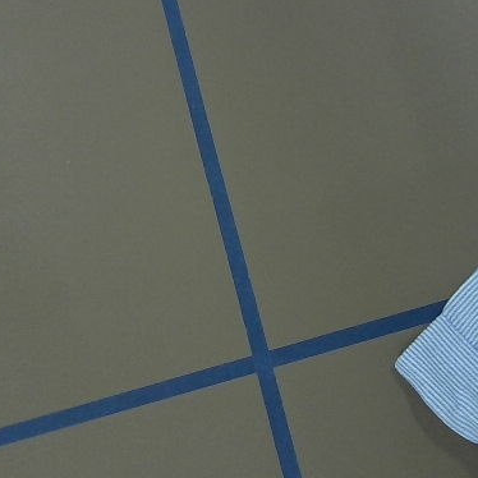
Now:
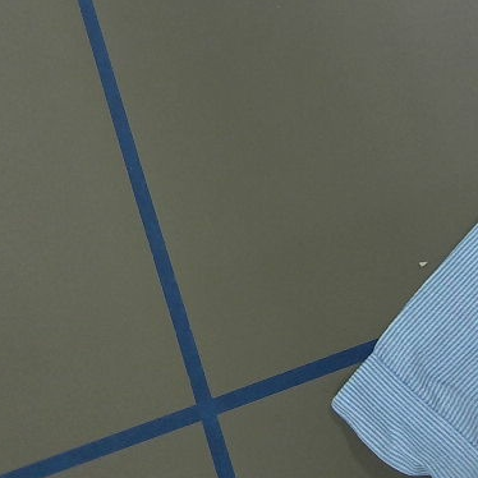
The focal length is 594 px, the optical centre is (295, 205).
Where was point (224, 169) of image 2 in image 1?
[291, 112]
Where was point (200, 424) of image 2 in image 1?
[254, 376]
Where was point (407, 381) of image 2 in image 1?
[477, 346]
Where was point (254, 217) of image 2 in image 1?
[321, 165]
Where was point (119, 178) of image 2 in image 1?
[179, 115]
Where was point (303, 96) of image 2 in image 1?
[379, 38]
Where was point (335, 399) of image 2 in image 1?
[399, 359]
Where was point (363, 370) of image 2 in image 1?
[431, 330]
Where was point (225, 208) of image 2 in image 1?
[290, 154]
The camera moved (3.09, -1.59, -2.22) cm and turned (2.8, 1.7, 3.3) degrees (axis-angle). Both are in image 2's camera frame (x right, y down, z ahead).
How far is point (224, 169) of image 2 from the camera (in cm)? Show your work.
Same point in image 1: (291, 112)
Lens distortion: small
With the camera's turn undone = (291, 112) rotated by (-2.8, -1.7, -3.3) degrees = (269, 142)
Shift in x = 269 - 224 = 45 px
Pixels from centre = 269 - 295 = -26 px
Depth = (focal length * move right - pixels from centre * move ahead) / shift = (594 * 3.09 - (-26) * (-2.22)) / 45 = (1835.46 - 57.72) / 45 = 1777.74 / 45 = 39.5 cm
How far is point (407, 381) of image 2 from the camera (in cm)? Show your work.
Same point in image 1: (477, 346)
Lens distortion: small
With the camera's turn undone = (477, 346) rotated by (-2.8, -1.7, -3.3) degrees = (469, 365)
Shift in x = 469 - 407 = 62 px
Pixels from centre = 469 - 295 = 174 px
Depth = (focal length * move right - pixels from centre * move ahead) / shift = (594 * 3.09 - 174 * (-2.22)) / 62 = (1835.46 - (-386.28)) / 62 = 2221.74 / 62 = 35.8 cm
